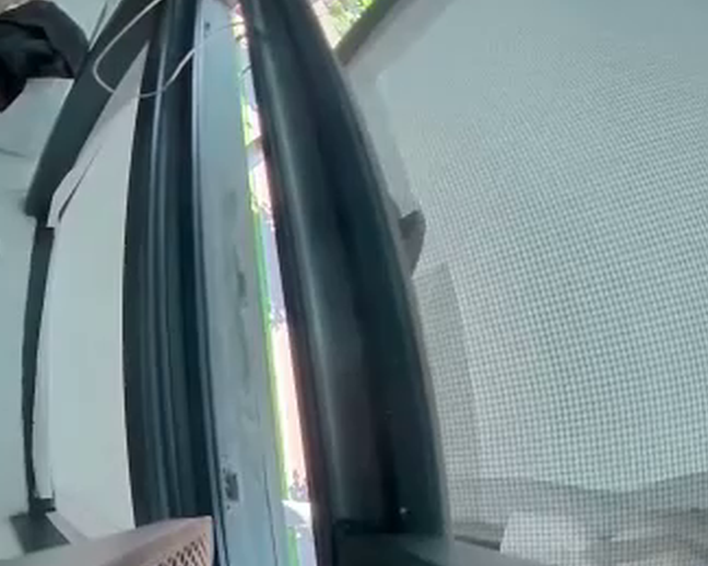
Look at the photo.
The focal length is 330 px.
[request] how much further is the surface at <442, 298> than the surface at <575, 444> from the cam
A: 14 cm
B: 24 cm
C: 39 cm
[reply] A
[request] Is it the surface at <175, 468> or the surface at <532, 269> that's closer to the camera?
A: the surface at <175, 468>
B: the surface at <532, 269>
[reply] A
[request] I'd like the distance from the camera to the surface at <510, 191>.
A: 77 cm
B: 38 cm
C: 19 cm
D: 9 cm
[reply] B
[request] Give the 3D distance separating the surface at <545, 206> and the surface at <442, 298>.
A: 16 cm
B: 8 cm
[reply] A
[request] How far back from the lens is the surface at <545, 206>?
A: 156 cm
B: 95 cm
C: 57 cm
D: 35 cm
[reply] D
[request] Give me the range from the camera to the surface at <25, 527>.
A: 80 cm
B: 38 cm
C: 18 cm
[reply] B
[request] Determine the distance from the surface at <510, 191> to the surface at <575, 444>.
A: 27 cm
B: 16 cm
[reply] A
